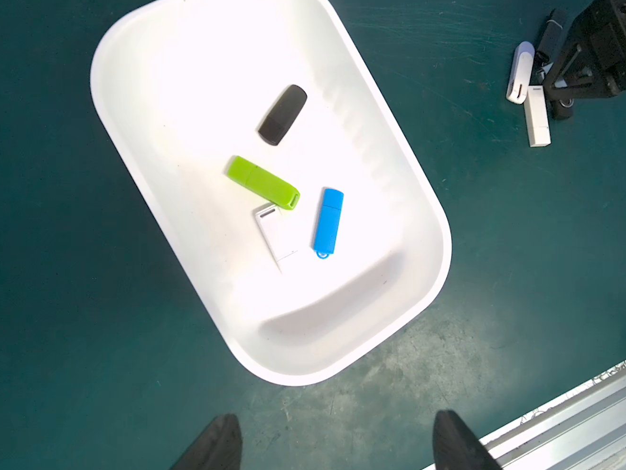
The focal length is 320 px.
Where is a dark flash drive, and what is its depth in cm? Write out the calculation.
Position in the image: (283, 113)
Edge pixels: (265, 141), (299, 87)
Span in pixels = √((299 − 265)² + (141 − 87)²) = 64 px
Physical span ≈ 5.1 cm
Depth = focal length × physical span ÷ span in pixels = 320 × 5.1 ÷ 64 = 25.5 cm
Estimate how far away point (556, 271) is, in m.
0.30
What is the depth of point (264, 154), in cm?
25.9
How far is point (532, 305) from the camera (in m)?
0.30
